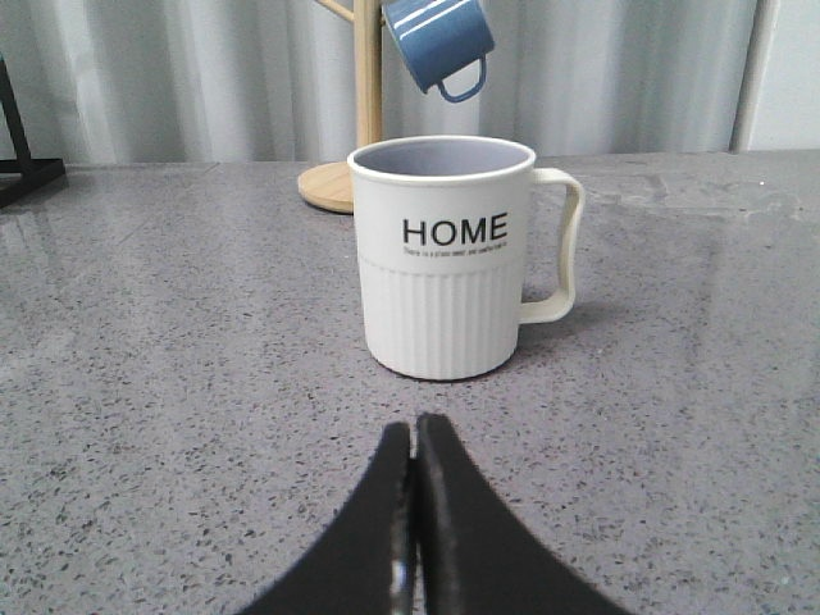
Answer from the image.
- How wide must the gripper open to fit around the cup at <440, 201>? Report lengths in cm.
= 10.4
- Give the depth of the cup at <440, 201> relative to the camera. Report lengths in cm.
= 23.6
